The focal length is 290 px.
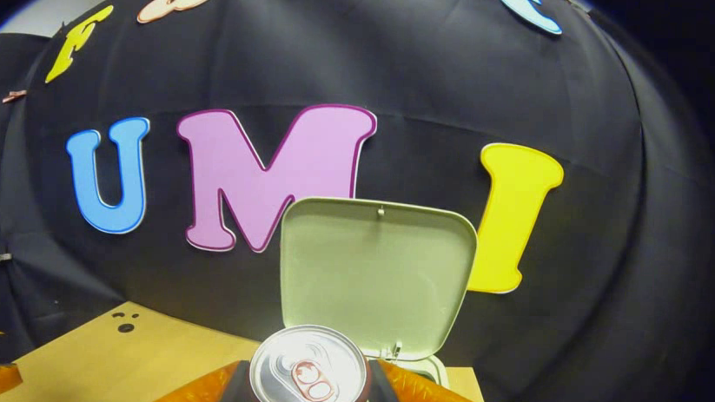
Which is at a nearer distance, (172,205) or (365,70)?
(365,70)

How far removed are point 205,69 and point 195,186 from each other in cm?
25.9

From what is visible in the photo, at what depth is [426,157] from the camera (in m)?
0.417

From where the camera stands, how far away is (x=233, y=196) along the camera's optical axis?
457 mm

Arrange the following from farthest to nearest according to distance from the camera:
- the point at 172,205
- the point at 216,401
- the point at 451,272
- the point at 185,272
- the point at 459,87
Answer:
the point at 185,272 > the point at 172,205 > the point at 459,87 > the point at 451,272 > the point at 216,401

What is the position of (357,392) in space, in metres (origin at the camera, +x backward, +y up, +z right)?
(-0.082, -0.081, 0.004)

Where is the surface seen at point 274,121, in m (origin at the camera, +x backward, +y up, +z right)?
(-0.422, 0.152, -0.128)

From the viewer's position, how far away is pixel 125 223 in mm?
470

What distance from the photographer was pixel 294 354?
92 millimetres

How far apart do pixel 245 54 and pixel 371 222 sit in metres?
0.404

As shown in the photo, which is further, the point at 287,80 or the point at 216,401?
the point at 287,80

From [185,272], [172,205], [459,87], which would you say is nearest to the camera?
[459,87]

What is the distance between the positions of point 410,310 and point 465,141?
294 mm

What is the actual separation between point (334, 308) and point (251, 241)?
267 mm

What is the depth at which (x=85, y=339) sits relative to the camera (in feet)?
1.276

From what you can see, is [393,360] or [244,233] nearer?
[393,360]

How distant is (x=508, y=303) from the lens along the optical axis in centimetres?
45.7

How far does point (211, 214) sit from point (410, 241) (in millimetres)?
386

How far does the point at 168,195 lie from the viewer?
46.5 cm

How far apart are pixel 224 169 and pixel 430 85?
37.6cm

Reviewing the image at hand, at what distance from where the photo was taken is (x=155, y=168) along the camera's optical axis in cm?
44.9

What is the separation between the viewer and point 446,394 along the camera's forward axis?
8.2 centimetres

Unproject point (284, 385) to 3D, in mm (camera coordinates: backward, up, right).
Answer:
(-79, -77, -25)
